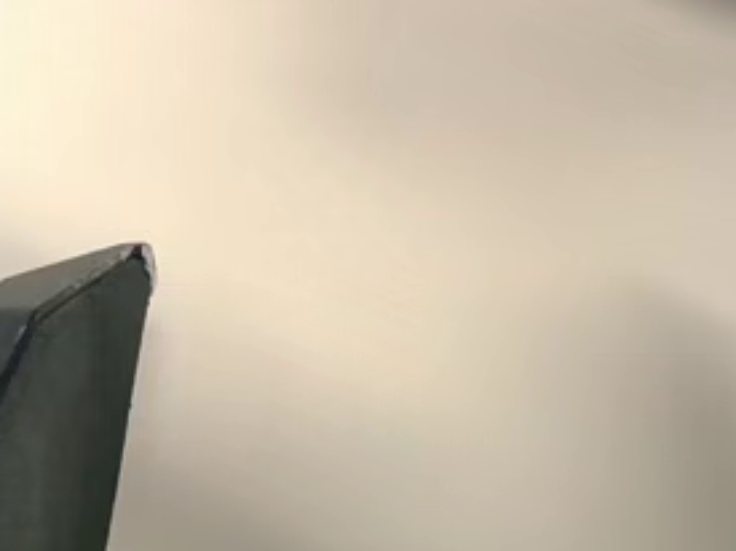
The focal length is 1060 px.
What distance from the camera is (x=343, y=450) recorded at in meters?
0.110

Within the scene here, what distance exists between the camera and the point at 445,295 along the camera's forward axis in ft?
0.394

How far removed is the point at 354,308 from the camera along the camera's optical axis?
11.9cm

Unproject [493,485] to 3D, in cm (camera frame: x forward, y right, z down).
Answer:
(11.0, 1.3, 2.2)

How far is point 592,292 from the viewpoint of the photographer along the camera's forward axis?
120 millimetres

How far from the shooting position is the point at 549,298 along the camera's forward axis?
0.392 feet

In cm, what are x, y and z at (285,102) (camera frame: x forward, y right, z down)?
(13.5, -1.0, -2.2)

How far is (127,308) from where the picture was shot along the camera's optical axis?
0.095 meters

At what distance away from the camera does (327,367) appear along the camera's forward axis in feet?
0.377

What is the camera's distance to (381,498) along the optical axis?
108 mm

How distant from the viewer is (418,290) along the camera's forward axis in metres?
0.121

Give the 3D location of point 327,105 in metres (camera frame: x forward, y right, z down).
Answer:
(0.134, -0.005, -0.022)
